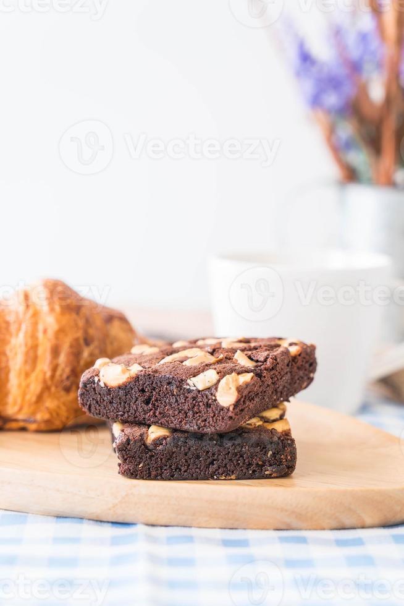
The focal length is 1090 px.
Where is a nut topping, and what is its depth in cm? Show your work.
Position in the image: (181, 355)
Edges: (159, 362), (201, 349)
Apparent size = √((201 - 159)² + (362 - 349)²) = 44 px
True size ≈ 1.7 cm
Distance from the camera = focal length × true size / apparent size = 1090 × 1.7 / 44 = 42.1 cm
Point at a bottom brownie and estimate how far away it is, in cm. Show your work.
Position in the image: (207, 451)
Edges: (116, 452), (295, 449)
Apparent size = √((295 - 116)² + (452 - 449)²) = 179 px
True size ≈ 6.7 cm
Distance from the camera = focal length × true size / apparent size = 1090 × 6.7 / 179 = 40.8 cm
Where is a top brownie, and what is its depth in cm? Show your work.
Position in the image: (197, 382)
Edges: (78, 395), (314, 369)
Apparent size = √((314 - 78)² + (395 - 369)²) = 237 px
True size ≈ 9.0 cm
Distance from the camera = focal length × true size / apparent size = 1090 × 9.0 / 237 = 41.4 cm
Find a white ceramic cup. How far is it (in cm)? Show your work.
Position in the image: (308, 311)
Edges: (209, 266), (376, 341)
Apparent size = √((376 - 209)² + (341 - 266)²) = 183 px
True size ≈ 8.5 cm
Distance from the camera = focal length × true size / apparent size = 1090 × 8.5 / 183 = 50.6 cm
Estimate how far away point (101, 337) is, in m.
0.475
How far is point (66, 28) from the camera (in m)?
0.744
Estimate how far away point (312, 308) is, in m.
0.501
